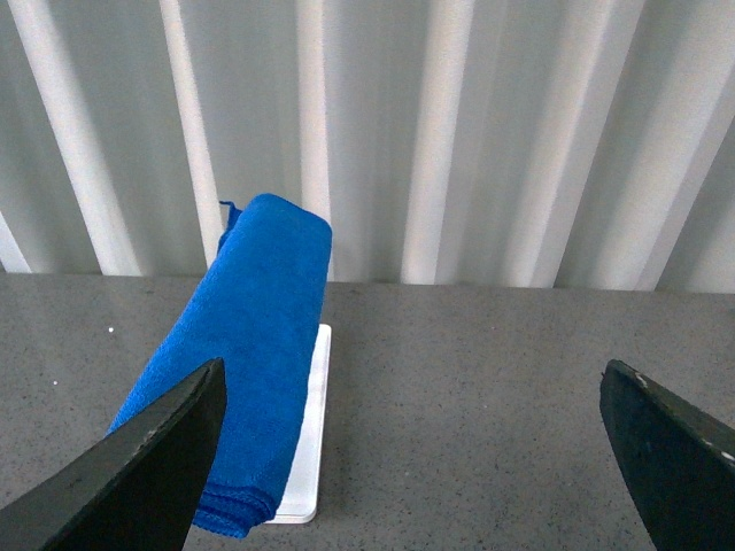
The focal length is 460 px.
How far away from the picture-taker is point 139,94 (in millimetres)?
561

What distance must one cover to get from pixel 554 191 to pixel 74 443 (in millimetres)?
604

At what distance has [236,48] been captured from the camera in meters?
0.519

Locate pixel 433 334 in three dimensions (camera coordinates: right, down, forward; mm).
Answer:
(84, 66, 582)

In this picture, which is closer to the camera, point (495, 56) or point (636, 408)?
point (636, 408)

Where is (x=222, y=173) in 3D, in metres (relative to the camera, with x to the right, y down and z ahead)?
(-0.184, -0.137, 0.578)

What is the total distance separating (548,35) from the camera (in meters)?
0.515

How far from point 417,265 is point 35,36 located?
0.522 metres

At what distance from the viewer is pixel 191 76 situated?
0.498 metres

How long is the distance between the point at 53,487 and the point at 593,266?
0.749m

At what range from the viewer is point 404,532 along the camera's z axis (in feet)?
1.185

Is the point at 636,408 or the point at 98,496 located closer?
the point at 98,496

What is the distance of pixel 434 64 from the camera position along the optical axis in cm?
51.7

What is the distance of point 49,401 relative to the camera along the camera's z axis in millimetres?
462

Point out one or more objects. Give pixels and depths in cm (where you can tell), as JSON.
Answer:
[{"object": "tray", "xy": [312, 436], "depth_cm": 43.5}, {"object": "curtain", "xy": [461, 139], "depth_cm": 56.3}, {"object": "towel", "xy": [247, 346]}]

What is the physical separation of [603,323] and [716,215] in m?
0.234

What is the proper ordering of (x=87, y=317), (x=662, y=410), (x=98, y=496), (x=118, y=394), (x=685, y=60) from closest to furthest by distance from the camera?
(x=98, y=496)
(x=662, y=410)
(x=118, y=394)
(x=685, y=60)
(x=87, y=317)

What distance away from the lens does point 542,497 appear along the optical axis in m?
0.392
